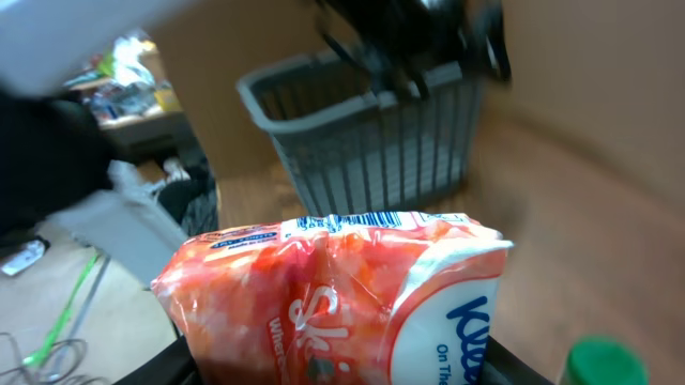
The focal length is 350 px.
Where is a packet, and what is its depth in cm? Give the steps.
Pixel: (332, 299)
Opposite edges: (157, 298), (495, 298)
Apparent span = 495 - 157 = 338 px
Real span ~ 6.3 cm
Depth = focal length * real span / apparent span = 350 * 6.3 / 338 = 6.5 cm
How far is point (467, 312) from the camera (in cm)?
6.4
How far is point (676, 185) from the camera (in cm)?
59.5
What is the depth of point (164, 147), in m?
2.08
